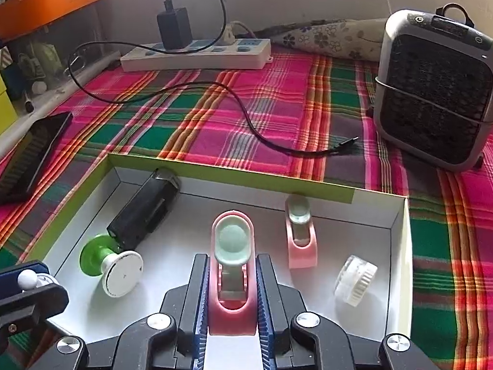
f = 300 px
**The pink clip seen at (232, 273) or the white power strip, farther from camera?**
white power strip

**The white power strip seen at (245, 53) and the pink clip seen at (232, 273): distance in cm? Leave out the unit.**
37

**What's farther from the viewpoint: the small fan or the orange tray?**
orange tray

